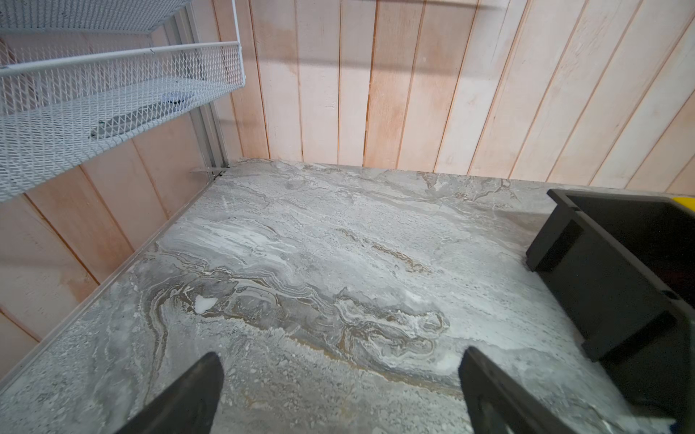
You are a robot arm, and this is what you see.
From the end effector fingertips to the black bin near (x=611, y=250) it is 0.229 metres.
